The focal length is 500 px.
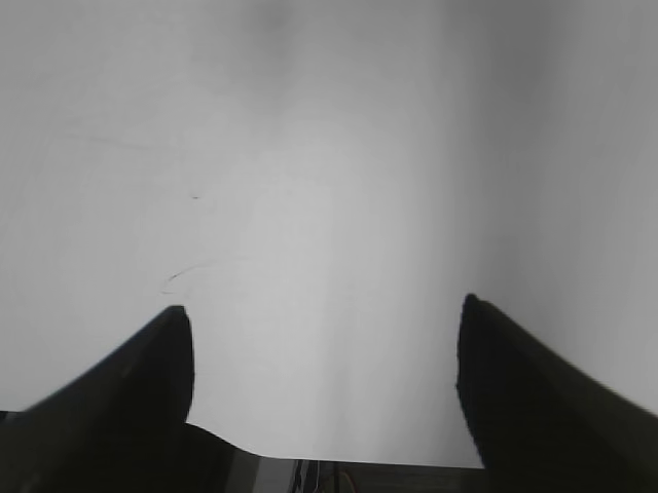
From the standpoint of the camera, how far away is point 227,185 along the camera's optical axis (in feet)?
0.804

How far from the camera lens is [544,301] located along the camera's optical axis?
0.864 feet

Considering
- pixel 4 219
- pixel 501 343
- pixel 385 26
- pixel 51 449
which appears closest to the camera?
pixel 51 449

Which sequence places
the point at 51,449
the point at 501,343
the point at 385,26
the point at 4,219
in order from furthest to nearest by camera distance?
the point at 4,219
the point at 385,26
the point at 501,343
the point at 51,449

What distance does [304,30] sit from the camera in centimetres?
21.9

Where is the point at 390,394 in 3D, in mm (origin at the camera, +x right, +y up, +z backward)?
(33, -95, -287)

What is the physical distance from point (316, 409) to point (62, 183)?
0.181 meters

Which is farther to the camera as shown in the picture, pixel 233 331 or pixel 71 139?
pixel 233 331

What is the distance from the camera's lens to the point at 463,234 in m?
0.251

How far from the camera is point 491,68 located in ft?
0.732

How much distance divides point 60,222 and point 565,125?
24.7 cm

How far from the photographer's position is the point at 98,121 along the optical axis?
23.5 cm

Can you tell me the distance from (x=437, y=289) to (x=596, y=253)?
0.080 metres

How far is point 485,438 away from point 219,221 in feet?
0.584

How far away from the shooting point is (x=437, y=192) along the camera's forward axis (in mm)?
244

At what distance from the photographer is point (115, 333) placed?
0.276m

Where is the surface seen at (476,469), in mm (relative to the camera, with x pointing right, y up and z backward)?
(87, -146, -306)

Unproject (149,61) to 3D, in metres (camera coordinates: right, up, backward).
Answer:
(-0.081, 0.074, -0.225)

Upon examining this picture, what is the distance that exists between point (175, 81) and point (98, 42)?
0.036 meters

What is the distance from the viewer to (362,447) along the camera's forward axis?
30.1 centimetres

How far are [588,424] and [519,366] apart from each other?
21 mm

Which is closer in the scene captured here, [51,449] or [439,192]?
[51,449]
